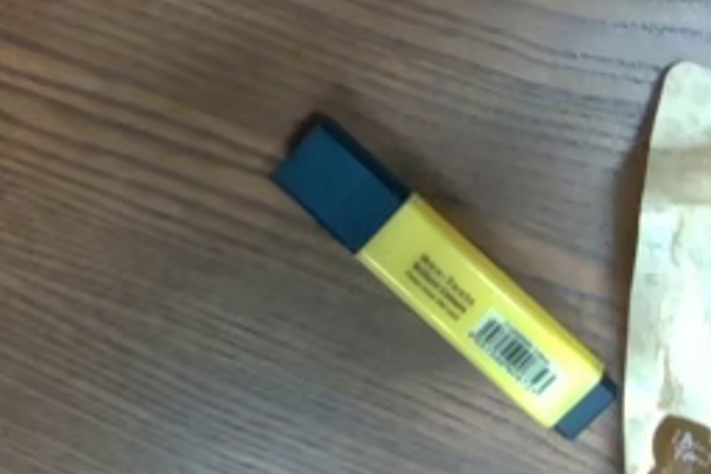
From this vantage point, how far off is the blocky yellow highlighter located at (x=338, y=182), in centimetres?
It's 25.1 cm away.
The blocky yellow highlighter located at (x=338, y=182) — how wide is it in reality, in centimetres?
It measures about 2.4 cm.
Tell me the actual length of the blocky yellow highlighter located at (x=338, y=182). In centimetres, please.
Best guess, 11.4 cm.
